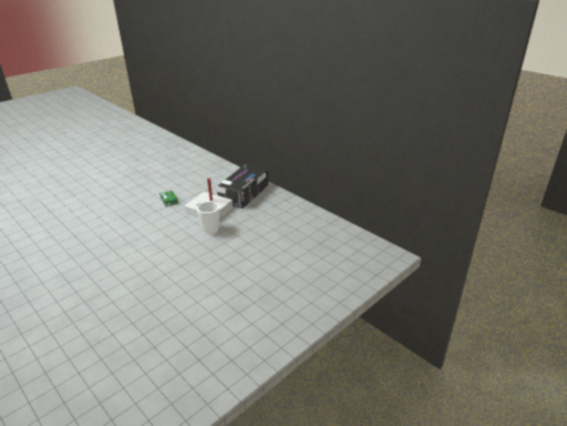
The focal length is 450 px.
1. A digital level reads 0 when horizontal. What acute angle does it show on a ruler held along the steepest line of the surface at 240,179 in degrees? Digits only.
0
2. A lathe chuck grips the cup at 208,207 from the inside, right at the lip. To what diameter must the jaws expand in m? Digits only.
0.05
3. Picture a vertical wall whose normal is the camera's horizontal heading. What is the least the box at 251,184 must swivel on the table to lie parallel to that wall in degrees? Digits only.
63
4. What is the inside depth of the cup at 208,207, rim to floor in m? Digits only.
0.07
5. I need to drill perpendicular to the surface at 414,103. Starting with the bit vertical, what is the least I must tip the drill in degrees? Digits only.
90
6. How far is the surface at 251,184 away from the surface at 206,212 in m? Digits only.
0.17
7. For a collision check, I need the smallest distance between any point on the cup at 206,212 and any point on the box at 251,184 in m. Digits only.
0.09
